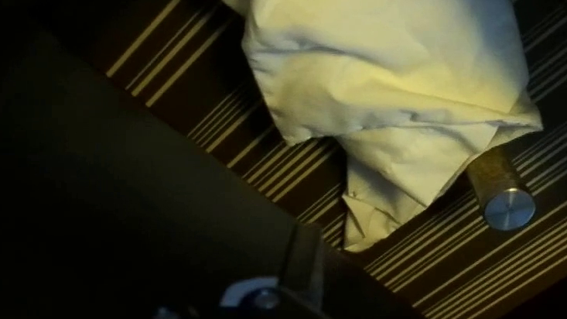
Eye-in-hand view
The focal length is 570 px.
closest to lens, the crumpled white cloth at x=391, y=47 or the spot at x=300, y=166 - The crumpled white cloth at x=391, y=47
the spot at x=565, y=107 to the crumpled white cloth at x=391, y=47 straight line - 21.5 cm
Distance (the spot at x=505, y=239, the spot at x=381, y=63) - 29.1 cm
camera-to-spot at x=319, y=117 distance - 42.7 cm
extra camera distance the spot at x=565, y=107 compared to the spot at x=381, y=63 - 9.6 cm
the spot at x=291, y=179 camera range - 55.6 cm
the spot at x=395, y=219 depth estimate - 55.7 cm
